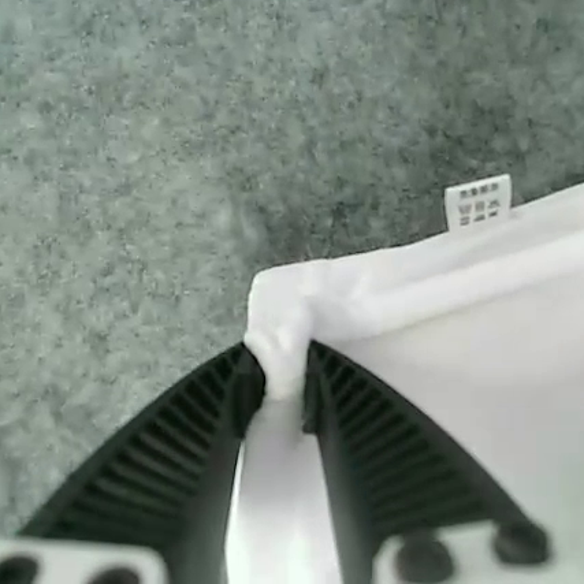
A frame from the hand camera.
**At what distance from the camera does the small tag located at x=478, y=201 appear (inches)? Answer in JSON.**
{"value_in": 5.8}

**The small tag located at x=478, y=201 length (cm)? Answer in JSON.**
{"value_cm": 1.5}

